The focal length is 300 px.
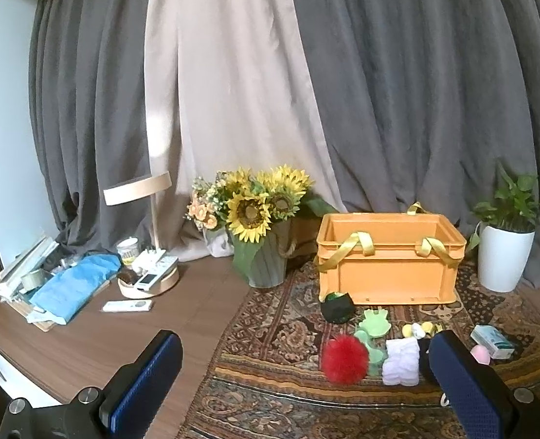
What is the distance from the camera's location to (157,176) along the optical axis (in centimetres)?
65.7

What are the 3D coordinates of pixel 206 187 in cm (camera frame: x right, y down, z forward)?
(-13.4, -6.8, 62.0)

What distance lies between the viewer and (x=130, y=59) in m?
0.74

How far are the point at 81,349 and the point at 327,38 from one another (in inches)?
35.49

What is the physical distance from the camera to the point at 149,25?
67.9cm

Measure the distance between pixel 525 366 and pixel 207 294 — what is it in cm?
69.1

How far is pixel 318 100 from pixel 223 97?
0.803 feet

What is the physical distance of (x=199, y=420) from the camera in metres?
0.35

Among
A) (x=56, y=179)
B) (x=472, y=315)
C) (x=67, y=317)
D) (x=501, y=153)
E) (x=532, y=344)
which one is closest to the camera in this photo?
(x=532, y=344)

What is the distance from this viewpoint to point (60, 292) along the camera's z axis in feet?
2.28

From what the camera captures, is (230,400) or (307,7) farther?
(307,7)

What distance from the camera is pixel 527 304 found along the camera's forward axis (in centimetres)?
45.6

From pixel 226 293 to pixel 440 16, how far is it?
82.5cm

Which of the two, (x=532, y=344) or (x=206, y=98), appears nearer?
(x=532, y=344)

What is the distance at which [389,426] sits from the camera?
298 millimetres

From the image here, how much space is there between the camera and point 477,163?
2.015 feet

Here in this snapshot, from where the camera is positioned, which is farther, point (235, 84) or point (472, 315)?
point (235, 84)

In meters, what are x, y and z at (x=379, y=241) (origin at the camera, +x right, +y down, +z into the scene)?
(0.264, 0.052, 0.690)

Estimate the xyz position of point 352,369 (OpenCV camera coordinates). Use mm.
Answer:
(114, 213, 377)

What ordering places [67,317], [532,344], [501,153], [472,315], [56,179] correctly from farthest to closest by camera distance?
[56,179] > [67,317] > [501,153] > [472,315] > [532,344]

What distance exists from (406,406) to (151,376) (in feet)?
1.27

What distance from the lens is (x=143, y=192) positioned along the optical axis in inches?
25.20

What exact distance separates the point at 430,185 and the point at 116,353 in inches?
31.09
